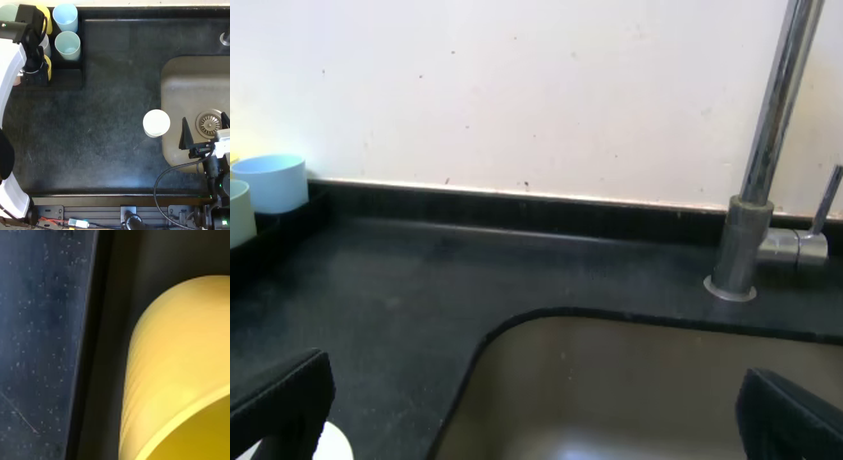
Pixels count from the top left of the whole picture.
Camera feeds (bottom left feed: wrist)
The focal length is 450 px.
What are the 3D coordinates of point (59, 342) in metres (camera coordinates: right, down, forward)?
(-0.022, -0.001, 0.175)

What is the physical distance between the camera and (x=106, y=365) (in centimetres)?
17.9

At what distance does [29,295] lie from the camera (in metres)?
0.168

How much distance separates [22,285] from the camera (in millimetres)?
166

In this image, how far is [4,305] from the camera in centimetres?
16.8

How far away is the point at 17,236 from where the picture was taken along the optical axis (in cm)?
16.0

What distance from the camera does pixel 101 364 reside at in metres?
0.179

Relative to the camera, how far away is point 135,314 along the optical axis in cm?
17.4

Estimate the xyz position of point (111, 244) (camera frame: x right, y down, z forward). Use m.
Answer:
(-0.002, -0.037, 0.166)

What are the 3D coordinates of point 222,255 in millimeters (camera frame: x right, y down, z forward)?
(40, -34, 171)

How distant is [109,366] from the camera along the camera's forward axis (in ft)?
0.589

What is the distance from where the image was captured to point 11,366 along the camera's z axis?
176 millimetres
